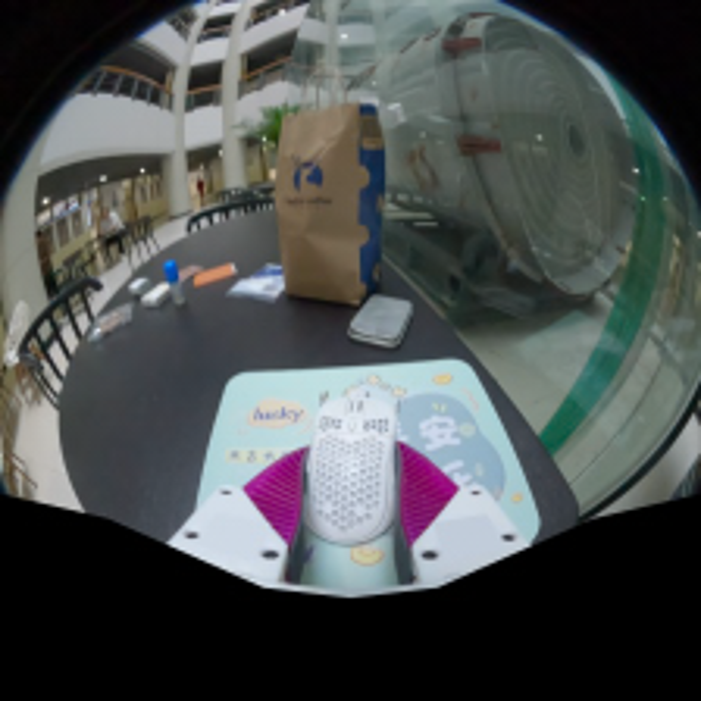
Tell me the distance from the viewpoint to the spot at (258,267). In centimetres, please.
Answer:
Approx. 53.8 centimetres
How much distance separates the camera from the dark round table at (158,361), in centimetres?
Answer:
Approx. 30.5 centimetres
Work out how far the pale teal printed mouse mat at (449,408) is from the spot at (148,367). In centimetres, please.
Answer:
Approx. 37.1 centimetres
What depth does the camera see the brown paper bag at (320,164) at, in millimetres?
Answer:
Approx. 274 millimetres
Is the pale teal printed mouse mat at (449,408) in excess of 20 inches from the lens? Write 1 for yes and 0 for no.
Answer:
0
